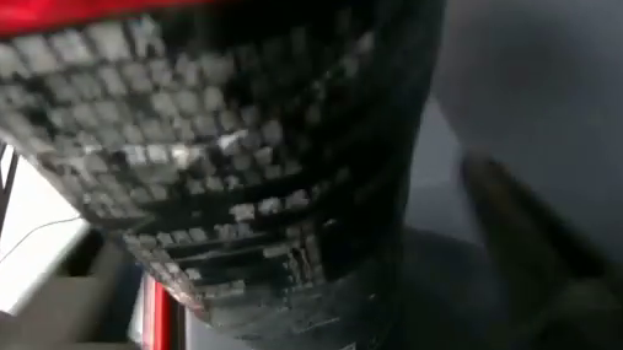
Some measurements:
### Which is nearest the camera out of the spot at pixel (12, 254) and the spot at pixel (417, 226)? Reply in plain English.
In this photo, of the spot at pixel (12, 254) and the spot at pixel (417, 226), the one closer to the camera is the spot at pixel (417, 226).

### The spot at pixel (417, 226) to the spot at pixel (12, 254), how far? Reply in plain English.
The vector from the spot at pixel (417, 226) to the spot at pixel (12, 254) has a length of 0.375 metres.

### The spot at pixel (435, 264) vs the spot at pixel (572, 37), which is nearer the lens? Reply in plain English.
Between the spot at pixel (572, 37) and the spot at pixel (435, 264), the nearer to the camera turns out to be the spot at pixel (435, 264).

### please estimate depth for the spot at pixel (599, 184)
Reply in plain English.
From where the picture was taken, the spot at pixel (599, 184) is about 0.190 metres away.

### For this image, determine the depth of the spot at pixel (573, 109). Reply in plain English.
Along the camera's viewing axis, the spot at pixel (573, 109) is 0.216 metres out.

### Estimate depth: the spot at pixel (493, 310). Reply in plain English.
The z-distance from the camera to the spot at pixel (493, 310) is 0.162 metres.

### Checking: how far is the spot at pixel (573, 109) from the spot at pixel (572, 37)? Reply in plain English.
Measured in 3D, the distance from the spot at pixel (573, 109) to the spot at pixel (572, 37) is 0.058 metres.

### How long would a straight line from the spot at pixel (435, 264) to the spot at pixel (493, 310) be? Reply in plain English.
The spot at pixel (493, 310) lies at a distance from the spot at pixel (435, 264) of about 0.027 metres.

